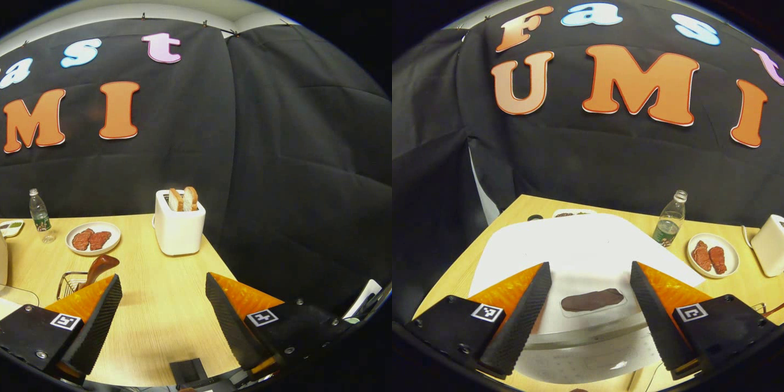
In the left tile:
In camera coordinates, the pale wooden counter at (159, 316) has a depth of 10.5 inches.
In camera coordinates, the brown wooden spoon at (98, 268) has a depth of 8.3 inches.
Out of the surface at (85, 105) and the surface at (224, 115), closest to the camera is the surface at (85, 105).
